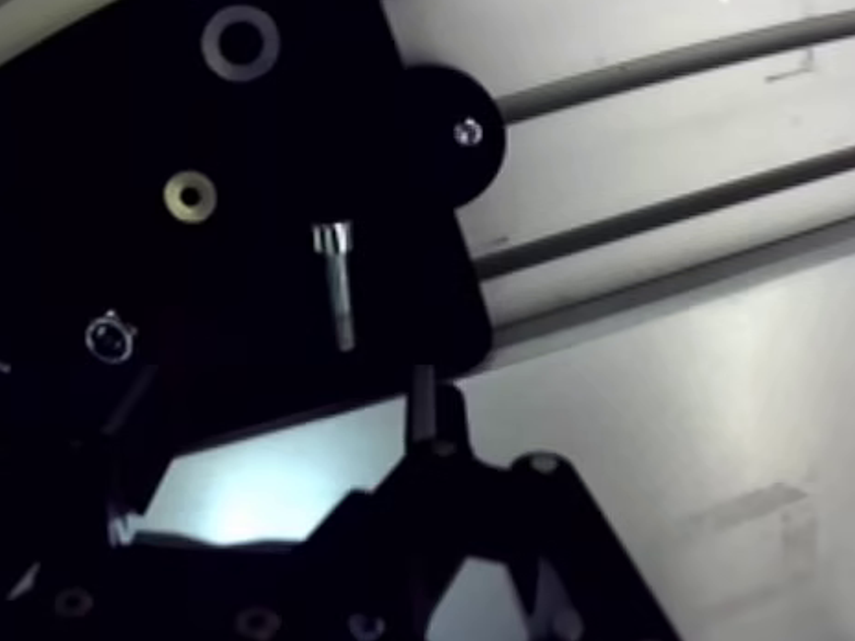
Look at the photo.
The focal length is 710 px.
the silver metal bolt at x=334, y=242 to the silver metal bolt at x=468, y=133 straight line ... 52 mm
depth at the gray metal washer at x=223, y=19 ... 186 mm
